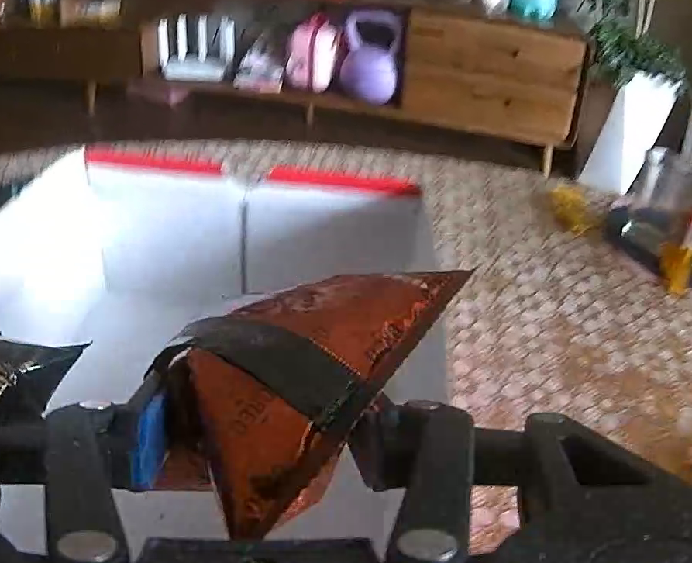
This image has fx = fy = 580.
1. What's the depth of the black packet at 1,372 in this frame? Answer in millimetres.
The camera is separated from the black packet at 1,372 by 173 millimetres.
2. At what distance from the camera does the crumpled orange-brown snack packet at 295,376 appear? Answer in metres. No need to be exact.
The distance from the camera to the crumpled orange-brown snack packet at 295,376 is 0.11 metres.
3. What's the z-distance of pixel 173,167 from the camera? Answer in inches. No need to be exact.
Looking through the camera, pixel 173,167 is about 12 inches away.
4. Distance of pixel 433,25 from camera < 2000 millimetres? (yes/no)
yes
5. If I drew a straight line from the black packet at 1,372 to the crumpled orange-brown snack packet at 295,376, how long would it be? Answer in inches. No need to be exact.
The real-world distance between the black packet at 1,372 and the crumpled orange-brown snack packet at 295,376 is approximately 5 inches.
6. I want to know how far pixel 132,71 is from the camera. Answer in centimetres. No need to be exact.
Pixel 132,71 has a depth from the camera of 170 centimetres.
